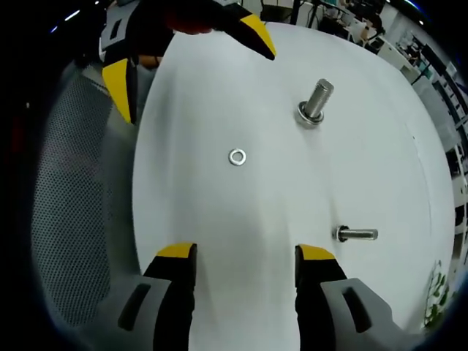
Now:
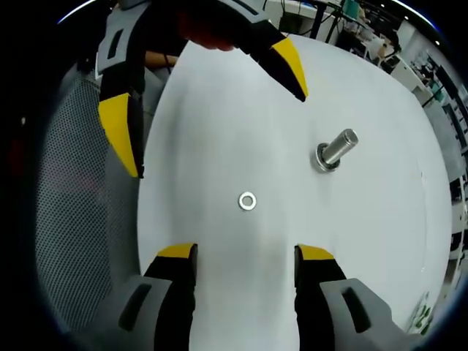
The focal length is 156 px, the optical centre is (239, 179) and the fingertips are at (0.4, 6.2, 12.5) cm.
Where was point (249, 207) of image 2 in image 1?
[239, 162]
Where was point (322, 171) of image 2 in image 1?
[306, 125]
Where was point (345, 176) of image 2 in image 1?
[330, 133]
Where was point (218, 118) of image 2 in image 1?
[204, 92]
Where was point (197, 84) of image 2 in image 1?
[184, 69]
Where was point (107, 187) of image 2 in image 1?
[104, 167]
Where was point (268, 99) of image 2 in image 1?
[247, 68]
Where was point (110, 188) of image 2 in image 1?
[106, 171]
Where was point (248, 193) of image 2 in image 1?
[237, 149]
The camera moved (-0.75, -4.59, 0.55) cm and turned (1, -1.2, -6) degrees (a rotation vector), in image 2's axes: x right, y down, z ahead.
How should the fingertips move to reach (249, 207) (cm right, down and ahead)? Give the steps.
Same point in image 1: (239, 162)
Lens distortion: small
Corrected for the turn = (239, 162) rotated by (-1, 1.2, 6) degrees = (244, 165)
Shift in y = 165 - 207 = -42 px
Pixels from centre = 165 - 179 = -14 px
Depth = (focal length × move down - pixels from centre × move ahead) / shift = (156 × (-4.59) - (-14) × 0.55) / (-42) = (-716.04 - (-7.7)) / (-42) = -708.34 / (-42) = 16.9 cm
Right of the camera = (x - centre x) × depth / focal length = (249 - 239) × 16.9 / 156 = 1.1 cm
Down from the camera = (y - centre y) × depth / focal length = (207 - 179) × 16.9 / 156 = 3.0 cm
From the fingertips = (right, down, depth) - fingertips = (1.1, 3.0, 16.9) - (0.4, 6.2, 12.5) = (0.7, -3.2, 4.4) cm
If I closed now, would that point be between the fingertips? no
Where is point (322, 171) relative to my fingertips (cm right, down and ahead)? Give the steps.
Same point in image 1: (306, 125)
Lens distortion: too large to triangulate
Estimated depth ≈ 17.3 cm
Right of the camera ≈ 10.2 cm
Down from the camera ≈ -1.0 cm
From the fingertips = (right, down, depth) - fingertips = (10.2, -1.0, 17.3) - (0.4, 6.2, 12.5) = (9.8, -7.2, 4.8) cm
If I closed now, would that point be between the fingertips? no
